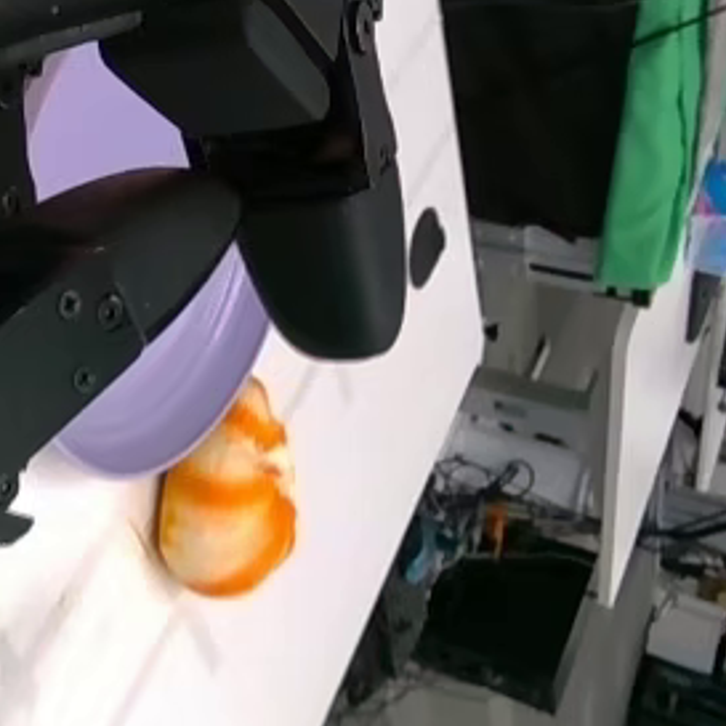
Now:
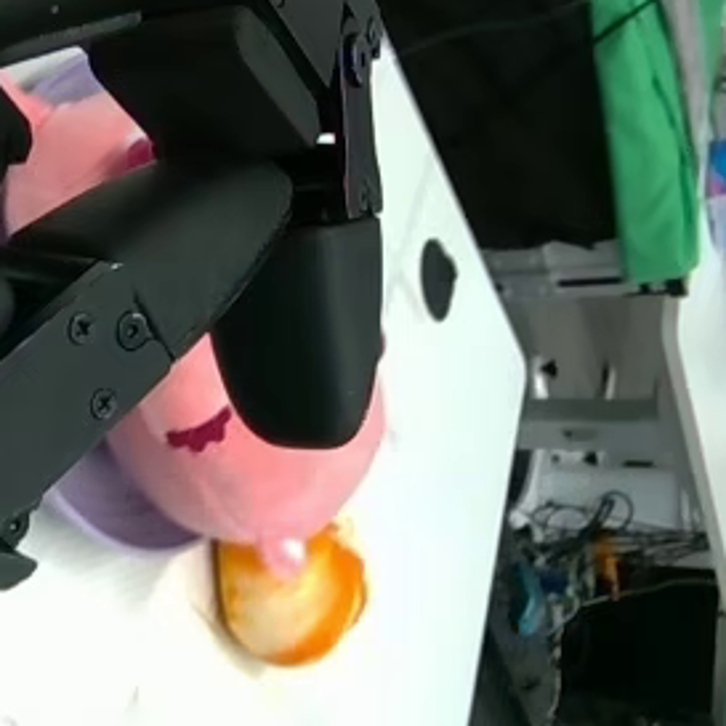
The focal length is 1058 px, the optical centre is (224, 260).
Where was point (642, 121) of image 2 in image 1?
[656, 132]
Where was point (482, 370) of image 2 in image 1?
[443, 339]
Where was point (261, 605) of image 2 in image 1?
[197, 536]
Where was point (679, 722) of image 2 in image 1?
[521, 681]
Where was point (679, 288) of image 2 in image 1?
[643, 299]
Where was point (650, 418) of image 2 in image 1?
[579, 409]
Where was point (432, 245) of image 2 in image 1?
[428, 214]
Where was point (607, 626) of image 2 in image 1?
[482, 582]
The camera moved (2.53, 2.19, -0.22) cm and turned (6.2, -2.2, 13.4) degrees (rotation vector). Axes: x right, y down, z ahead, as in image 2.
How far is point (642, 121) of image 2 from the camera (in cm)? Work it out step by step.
Match in image 1: (656, 132)
Lens distortion: small
With the camera's turn undone = (656, 132) rotated by (-6.2, 2.2, -13.4) degrees = (670, 144)
Disparity in x = 670 - 642 = 28 px
Pixels from centre = 670 - 224 = 446 px
Depth = (focal length · move right - pixels from centre · move ahead) / disparity = (1058 · 2.53 - 446 · (-0.22)) / 28 = (2676.74 - (-98.12)) / 28 = 2774.86 / 28 = 99.1 cm
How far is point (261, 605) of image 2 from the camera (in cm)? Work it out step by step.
Match in image 1: (197, 536)
Lens distortion: small
With the camera's turn undone = (197, 536) rotated by (-6.2, 2.2, -13.4) degrees = (318, 655)
Disparity in x = 318 - 261 = 57 px
Pixels from centre = 318 - 224 = 94 px
Depth = (focal length · move right - pixels from centre · move ahead) / disparity = (1058 · 2.53 - 94 · (-0.22)) / 57 = (2676.74 - (-20.68)) / 57 = 2697.42 / 57 = 47.3 cm
